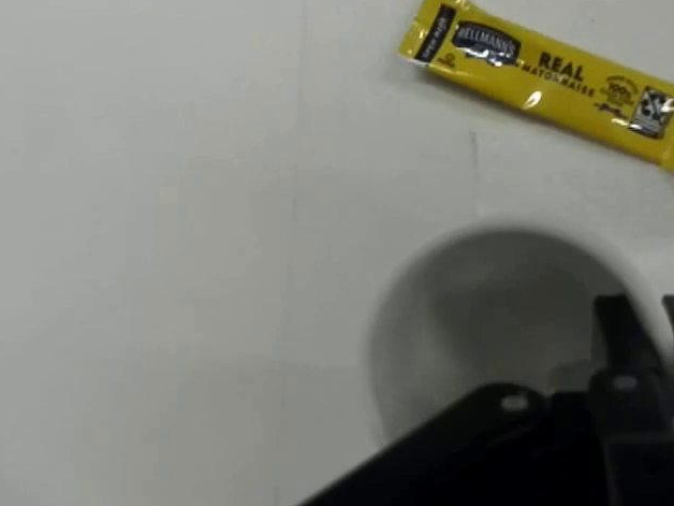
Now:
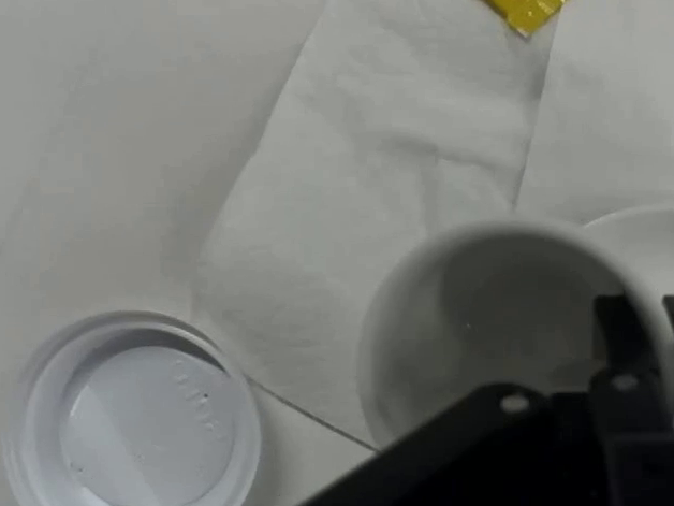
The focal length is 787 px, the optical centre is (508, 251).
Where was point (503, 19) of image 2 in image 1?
[658, 166]
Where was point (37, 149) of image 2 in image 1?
[268, 454]
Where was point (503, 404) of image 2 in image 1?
on the gripper
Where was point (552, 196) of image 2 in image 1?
out of view
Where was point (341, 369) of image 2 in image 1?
out of view
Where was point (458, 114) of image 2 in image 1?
[649, 274]
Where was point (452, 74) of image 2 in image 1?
[627, 238]
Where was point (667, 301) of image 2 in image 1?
on the gripper
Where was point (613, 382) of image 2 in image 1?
on the gripper
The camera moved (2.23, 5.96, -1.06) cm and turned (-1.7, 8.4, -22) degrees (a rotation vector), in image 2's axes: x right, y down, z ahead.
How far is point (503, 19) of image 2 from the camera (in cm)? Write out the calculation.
Match in image 1: (658, 166)
Lens distortion: small
Corrected for the turn = (658, 166) rotated by (1.7, -8.4, 22) degrees = (569, 184)
Shift in y = 184 − 19 = 165 px
Pixels from centre = 184 − 251 = -67 px
Depth = (focal length × move down − pixels from centre × move ahead) ÷ shift = (787 × 5.96 − (-67) × (-1.06)) ÷ 165 = (4690.52 − 71.02) ÷ 165 = 4619.5 ÷ 165 = 28.0 cm
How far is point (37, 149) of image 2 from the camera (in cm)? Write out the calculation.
Match in image 1: (268, 454)
Lens distortion: small
Corrected for the turn = (268, 454) rotated by (1.7, -8.4, 22) degrees = (80, 309)
Shift in y = 309 − 149 = 160 px
Pixels from centre = 309 − 251 = 58 px
Depth = (focal length × move down − pixels from centre × move ahead) ÷ shift = (787 × 5.96 − 58 × (-1.06)) ÷ 160 = (4690.52 − (-61.48)) ÷ 160 = 4752 ÷ 160 = 29.7 cm
